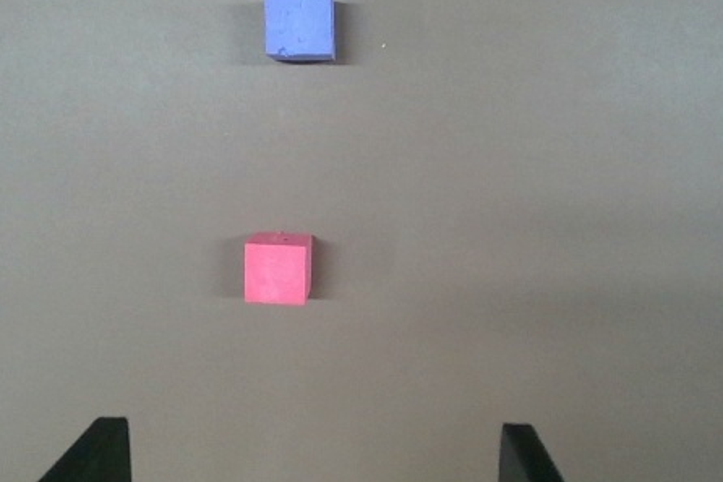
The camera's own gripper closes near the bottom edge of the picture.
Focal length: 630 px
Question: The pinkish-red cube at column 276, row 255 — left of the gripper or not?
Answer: Yes

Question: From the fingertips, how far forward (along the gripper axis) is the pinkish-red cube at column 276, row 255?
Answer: ~17.5 inches

